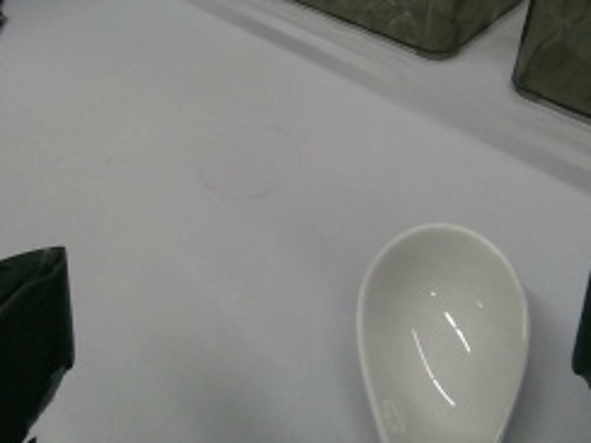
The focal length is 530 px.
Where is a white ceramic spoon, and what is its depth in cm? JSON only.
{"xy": [442, 301], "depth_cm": 14.4}
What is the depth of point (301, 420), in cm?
13.8
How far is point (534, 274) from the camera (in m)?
0.154
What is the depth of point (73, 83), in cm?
25.9
